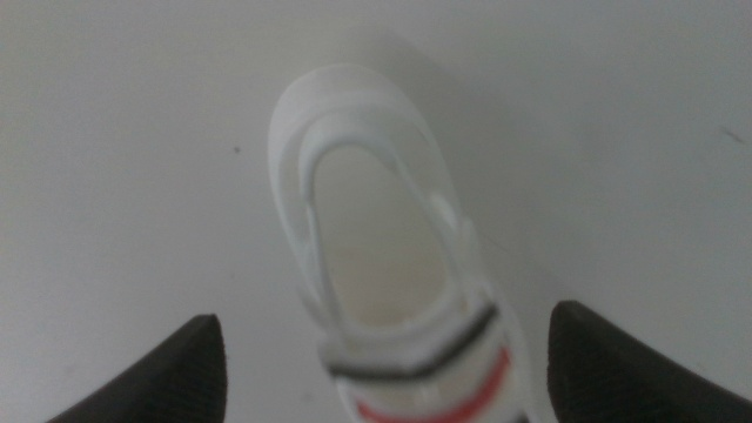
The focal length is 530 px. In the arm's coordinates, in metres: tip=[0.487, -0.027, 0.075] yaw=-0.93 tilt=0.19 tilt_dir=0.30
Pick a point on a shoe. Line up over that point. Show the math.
Shoe: at (376, 235)
Where the gripper would land: (383, 275)
Offset right in the picture ≈ 0.000 m
Offset up in the picture ≈ 0.013 m
Picture right, in the arm's axes = (cos(yaw), sin(yaw)) = (cos(-0.93), sin(-0.93)) = (0.598, -0.802)
Picture up, in the arm's axes = (-sin(yaw), cos(yaw)) = (0.802, 0.598)
Move = offset right × picture right + offset up × picture up = 0.000 × (0.598, -0.802) + 0.013 × (0.802, 0.598) = (0.010, 0.008) m
New position = tip + move = (0.487, -0.027) + (0.010, 0.008) = (0.497, -0.019) m
Distance to move = √(0.010² + 0.008²) = 0.013 m
Lined up to begin with (within 0.02 m)? 0.013 < 0.02, so yes
